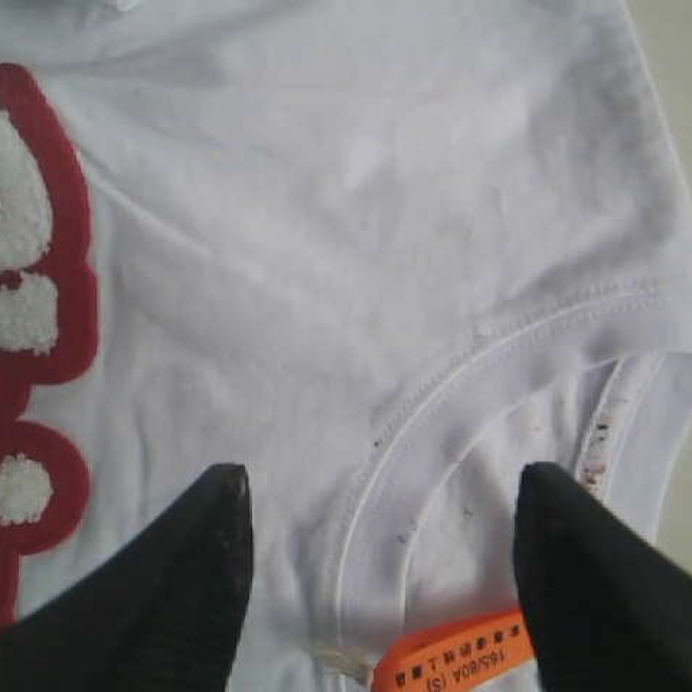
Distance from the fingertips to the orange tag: 8 cm.
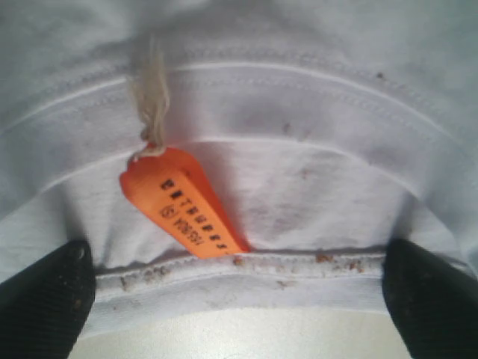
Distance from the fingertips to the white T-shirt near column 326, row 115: 6 cm.
